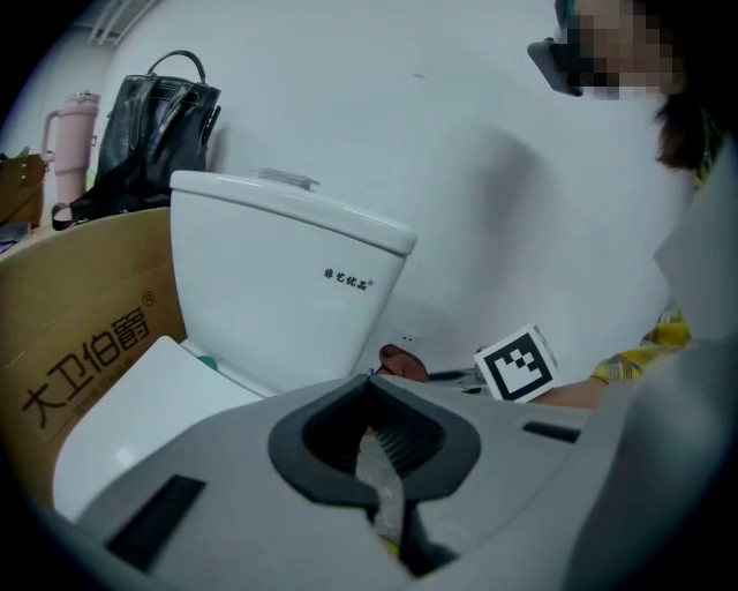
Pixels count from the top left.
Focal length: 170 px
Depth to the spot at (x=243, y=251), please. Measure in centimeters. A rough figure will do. about 17cm
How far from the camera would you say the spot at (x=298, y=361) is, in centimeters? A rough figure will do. about 23cm
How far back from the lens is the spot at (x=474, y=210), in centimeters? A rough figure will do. about 31cm
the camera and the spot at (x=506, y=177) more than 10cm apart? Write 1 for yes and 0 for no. 1
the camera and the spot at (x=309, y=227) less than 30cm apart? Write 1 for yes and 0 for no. 1
